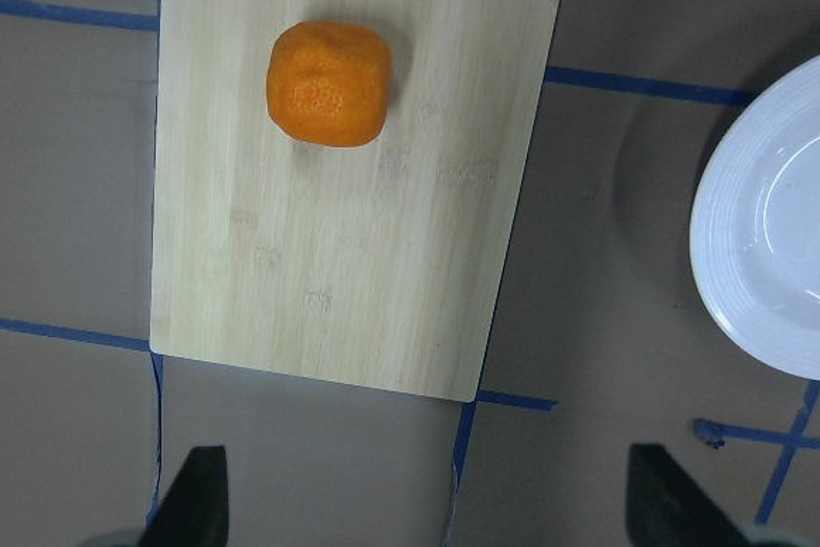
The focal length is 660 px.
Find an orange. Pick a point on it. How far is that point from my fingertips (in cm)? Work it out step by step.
Where the fingertips would meet: pixel (421, 461), depth ≈ 16.0 cm
Orange: pixel (330, 67), depth ≈ 35.0 cm
Forward = object depth − fingertip depth = 35.0 − 16.0 = 19.0 cm
Right of the fingertips ≈ -3.4 cm
Down from the fingertips ≈ -14.2 cm
Total distance = √(forward² + right² + down²) = √(19.0² + (-3.4)² + (-14.2)²) = 24.0 cm
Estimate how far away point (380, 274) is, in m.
0.456
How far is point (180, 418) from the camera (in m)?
0.514
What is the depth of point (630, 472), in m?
0.145
